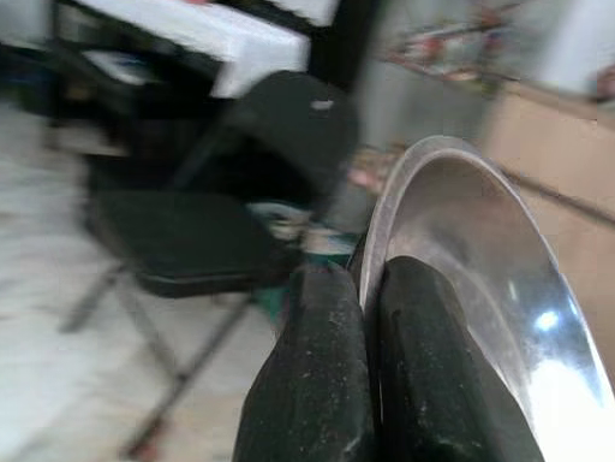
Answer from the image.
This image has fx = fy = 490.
Distance of the surface at <571, 377> from the lens? It's about 0.211m away.
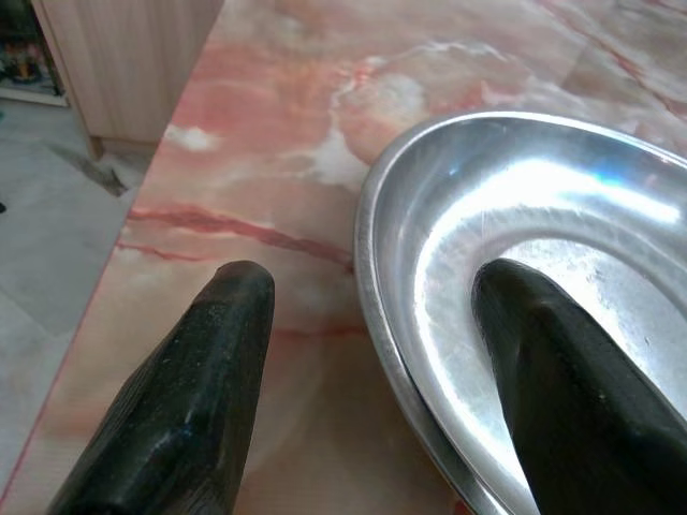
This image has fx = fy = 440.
Distance of the surface at <317, 362> from the lens? It's about 0.131m away.
